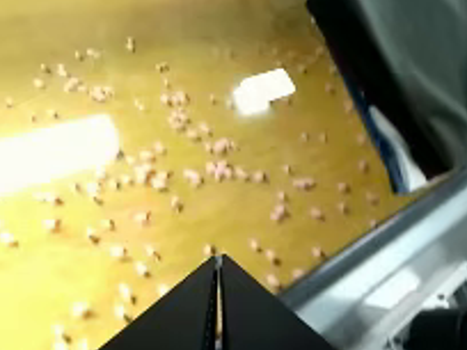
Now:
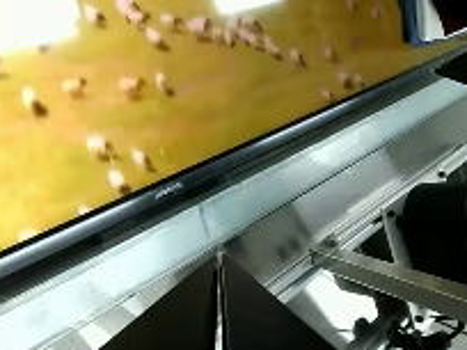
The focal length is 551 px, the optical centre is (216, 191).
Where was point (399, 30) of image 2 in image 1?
[389, 179]
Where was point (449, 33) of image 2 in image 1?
[431, 178]
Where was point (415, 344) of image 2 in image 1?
out of view
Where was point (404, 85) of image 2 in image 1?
[399, 223]
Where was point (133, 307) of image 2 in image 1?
out of view
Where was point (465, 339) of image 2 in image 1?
out of view
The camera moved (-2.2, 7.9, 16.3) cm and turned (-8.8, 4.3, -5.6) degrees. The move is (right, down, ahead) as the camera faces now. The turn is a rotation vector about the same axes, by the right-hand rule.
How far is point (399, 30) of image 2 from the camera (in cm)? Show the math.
Same point in image 1: (389, 179)
Lens distortion: small
Corrected for the turn = (389, 179) rotated by (8.8, -4.3, 5.6) degrees = (351, 110)
Disparity in y = 110 - 30 = 80 px
Pixels from centre = 110 - 191 = -81 px
Depth = (focal length * move down - pixels from centre * move ahead) / disparity = (551 * 7.9 - (-81) * 16.3) / 80 = (4352.9 - (-1320.3)) / 80 = 5673.2 / 80 = 70.9 cm
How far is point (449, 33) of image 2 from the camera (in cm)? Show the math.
Same point in image 1: (431, 178)
Lens distortion: small
Corrected for the turn = (431, 178) rotated by (8.8, -4.3, 5.6) degrees = (391, 113)
Disparity in y = 113 - 33 = 80 px
Pixels from centre = 113 - 191 = -78 px
Depth = (focal length * move down - pixels from centre * move ahead) / disparity = (551 * 7.9 - (-78) * 16.3) / 80 = (4352.9 - (-1271.4)) / 80 = 5624.3 / 80 = 70.3 cm
